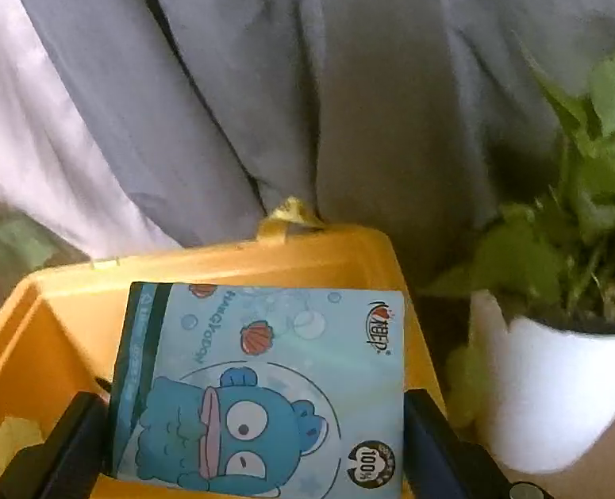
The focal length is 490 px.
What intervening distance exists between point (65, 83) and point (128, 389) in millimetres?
390

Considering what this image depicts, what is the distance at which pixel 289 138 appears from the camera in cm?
36.3

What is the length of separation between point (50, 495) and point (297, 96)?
1.064 feet

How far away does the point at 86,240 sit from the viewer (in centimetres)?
41.3

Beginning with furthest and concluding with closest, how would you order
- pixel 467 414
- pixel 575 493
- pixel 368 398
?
pixel 575 493, pixel 467 414, pixel 368 398

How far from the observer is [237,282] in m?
0.344

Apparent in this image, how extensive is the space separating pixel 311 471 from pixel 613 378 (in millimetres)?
216

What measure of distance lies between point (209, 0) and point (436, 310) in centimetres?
30.3

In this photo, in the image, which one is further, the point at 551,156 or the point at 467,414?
the point at 551,156

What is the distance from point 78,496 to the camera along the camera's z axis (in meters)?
0.076

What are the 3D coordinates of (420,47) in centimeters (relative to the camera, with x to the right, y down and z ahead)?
(7.1, -12.1, 27.1)

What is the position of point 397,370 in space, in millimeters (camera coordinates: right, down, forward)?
(20, 26, 102)

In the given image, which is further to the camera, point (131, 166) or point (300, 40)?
point (131, 166)

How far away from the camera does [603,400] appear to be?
238 mm

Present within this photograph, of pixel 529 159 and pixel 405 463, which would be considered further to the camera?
pixel 529 159

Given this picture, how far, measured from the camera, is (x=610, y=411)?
0.249 metres

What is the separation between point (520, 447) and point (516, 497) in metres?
0.260

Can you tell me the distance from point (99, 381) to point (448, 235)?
1.045 feet

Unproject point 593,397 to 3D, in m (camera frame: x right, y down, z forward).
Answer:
(0.166, 0.081, 0.235)

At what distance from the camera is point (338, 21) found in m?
0.258

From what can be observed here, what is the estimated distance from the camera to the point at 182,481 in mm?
91

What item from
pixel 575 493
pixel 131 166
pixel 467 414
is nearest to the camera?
pixel 467 414

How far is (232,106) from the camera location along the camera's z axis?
1.115 ft
